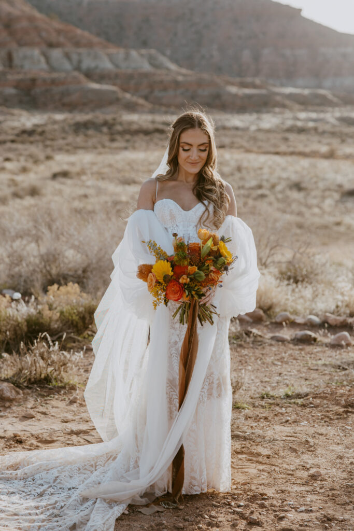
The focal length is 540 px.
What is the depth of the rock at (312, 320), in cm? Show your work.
Endpoints: (304, 321), (321, 321)
Physical span ≈ 21.6 cm
Span in pixels = 321 − 304 = 17 px
Depth = focal length × physical span ÷ span in pixels = 540 × 21.6 ÷ 17 = 686.1 cm
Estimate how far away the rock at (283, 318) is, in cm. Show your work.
Endpoints: (274, 320), (293, 318)
Physical span ≈ 25.7 cm
Span in pixels = √((293 − 274)² + (320 − 318)²) = 19 px
Depth = focal length × physical span ÷ span in pixels = 540 × 25.7 ÷ 19 = 730.4 cm
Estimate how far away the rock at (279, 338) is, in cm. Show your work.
Endpoints: (270, 337), (289, 340)
Physical span ≈ 24.5 cm
Span in pixels = √((289 − 270)² + (340 − 337)²) = 19 px
Depth = focal length × physical span ÷ span in pixels = 540 × 24.5 ÷ 19 = 696.3 cm
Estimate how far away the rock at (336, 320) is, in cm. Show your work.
Endpoints: (322, 318), (347, 323)
Physical span ≈ 33.8 cm
Span in pixels = √((347 − 322)² + (323 − 318)²) = 25 px
Depth = focal length × physical span ÷ span in pixels = 540 × 33.8 ÷ 25 = 730.1 cm
